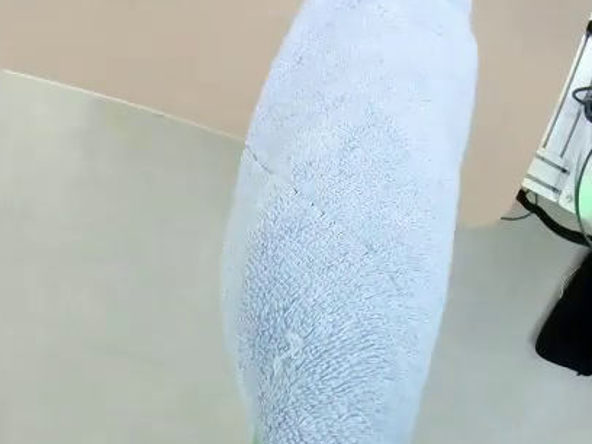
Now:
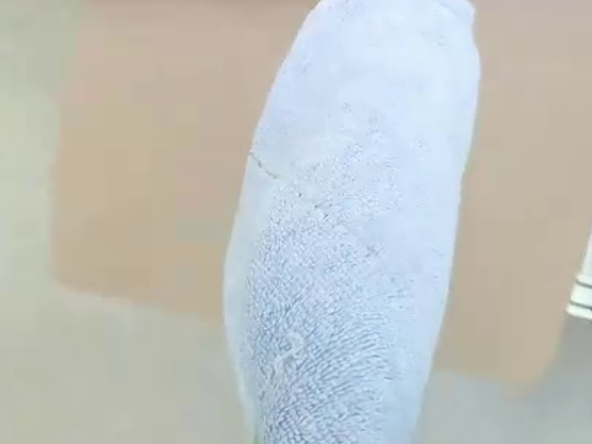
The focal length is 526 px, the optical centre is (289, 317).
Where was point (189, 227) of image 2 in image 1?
[134, 2]
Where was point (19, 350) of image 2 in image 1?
out of view
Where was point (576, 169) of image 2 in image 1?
[559, 13]
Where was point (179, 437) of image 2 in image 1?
[92, 316]
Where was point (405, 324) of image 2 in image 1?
moved
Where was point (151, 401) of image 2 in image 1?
[68, 273]
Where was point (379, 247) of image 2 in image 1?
moved
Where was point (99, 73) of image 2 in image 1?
out of view
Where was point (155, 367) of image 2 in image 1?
[77, 237]
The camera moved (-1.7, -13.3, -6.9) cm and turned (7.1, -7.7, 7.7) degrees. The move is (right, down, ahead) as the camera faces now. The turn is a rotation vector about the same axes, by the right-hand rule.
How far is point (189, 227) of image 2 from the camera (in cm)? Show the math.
In image 1: (134, 2)
Lens distortion: too large to triangulate
Depth ≈ 55.4 cm
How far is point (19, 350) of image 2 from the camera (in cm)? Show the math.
In image 1: out of view, so can't triangulate
Depth ≈ 164.6 cm
